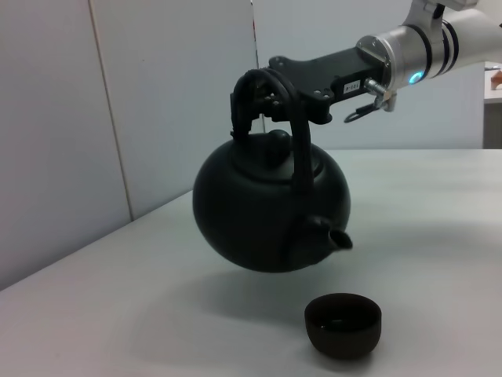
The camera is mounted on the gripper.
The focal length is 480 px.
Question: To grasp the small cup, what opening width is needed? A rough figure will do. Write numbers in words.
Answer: five centimetres

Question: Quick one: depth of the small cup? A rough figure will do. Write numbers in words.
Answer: thirty-five centimetres

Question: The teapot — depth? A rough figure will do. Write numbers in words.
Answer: thirty-three centimetres

